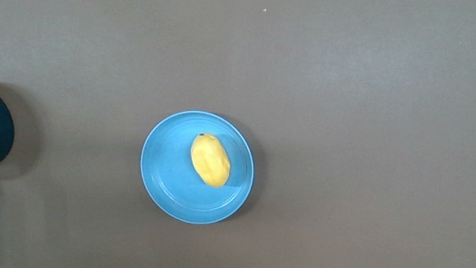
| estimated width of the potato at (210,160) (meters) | 0.06 |
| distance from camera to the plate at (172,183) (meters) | 0.63 |
